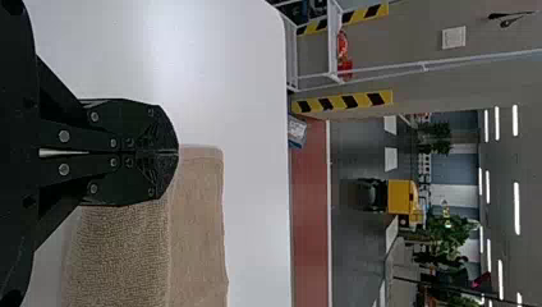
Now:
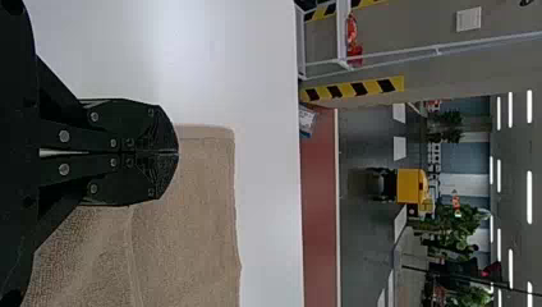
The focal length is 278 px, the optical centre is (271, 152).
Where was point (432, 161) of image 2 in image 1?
[423, 172]
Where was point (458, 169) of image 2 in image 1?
[448, 180]
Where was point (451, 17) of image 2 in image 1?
[437, 35]
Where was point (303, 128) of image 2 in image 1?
[294, 139]
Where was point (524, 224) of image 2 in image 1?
[512, 234]
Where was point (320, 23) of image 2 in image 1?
[311, 38]
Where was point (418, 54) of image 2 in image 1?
[406, 69]
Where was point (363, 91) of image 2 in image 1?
[353, 104]
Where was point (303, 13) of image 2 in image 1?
[296, 27]
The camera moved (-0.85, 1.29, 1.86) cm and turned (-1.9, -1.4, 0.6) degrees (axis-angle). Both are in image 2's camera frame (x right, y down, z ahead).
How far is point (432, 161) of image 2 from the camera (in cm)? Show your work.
Same point in image 1: (423, 172)
Lens distortion: small
With the camera's turn undone = (423, 172) rotated by (1.9, 1.4, -0.6) degrees = (432, 161)
Shift in x = 432 - 432 = 0 px, too small to triangulate
Depth by eye ≈ 1259.6 cm
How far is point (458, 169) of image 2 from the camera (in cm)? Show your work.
Same point in image 1: (448, 180)
Lens distortion: small
With the camera's turn undone = (448, 180) rotated by (1.9, 1.4, -0.6) degrees = (457, 169)
Shift in x = 457 - 458 = -1 px, too small to triangulate
Depth by eye ≈ 1213.6 cm
